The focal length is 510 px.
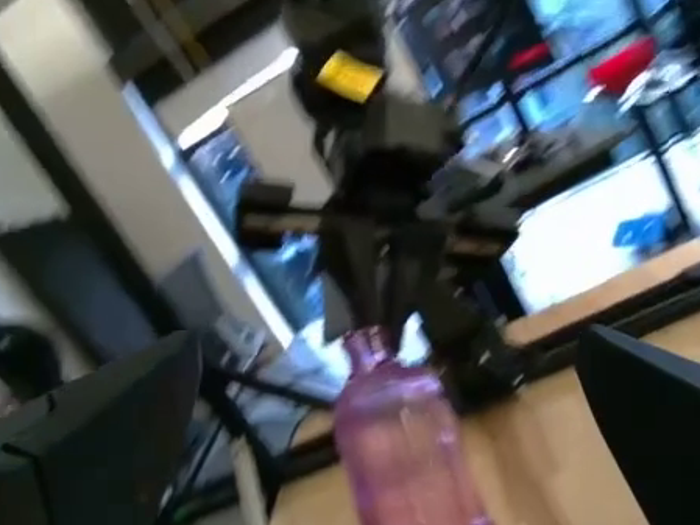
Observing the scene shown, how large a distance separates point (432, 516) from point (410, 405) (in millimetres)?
49

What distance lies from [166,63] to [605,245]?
3312 millimetres

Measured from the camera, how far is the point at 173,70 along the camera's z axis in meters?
3.822

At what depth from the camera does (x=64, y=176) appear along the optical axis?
667 mm

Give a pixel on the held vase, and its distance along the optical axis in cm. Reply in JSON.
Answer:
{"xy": [403, 433], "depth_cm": 23.8}

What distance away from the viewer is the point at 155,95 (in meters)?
3.886

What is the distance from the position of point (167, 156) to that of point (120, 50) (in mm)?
920

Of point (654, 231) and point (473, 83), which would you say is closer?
point (473, 83)

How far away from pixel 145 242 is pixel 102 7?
181.1 centimetres

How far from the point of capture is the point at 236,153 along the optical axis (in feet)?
12.395

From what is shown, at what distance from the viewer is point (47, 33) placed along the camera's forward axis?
3484 millimetres

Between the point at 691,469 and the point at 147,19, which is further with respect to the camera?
the point at 147,19

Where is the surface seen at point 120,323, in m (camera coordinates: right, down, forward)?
(-1.444, 0.383, 3.146)

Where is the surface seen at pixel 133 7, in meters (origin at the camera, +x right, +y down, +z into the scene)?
(-1.626, -1.916, 3.722)

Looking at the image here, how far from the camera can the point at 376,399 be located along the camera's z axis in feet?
0.811

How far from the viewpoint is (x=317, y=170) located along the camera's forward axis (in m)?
3.620

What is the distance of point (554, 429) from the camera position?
62.4 centimetres

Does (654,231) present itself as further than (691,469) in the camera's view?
Yes
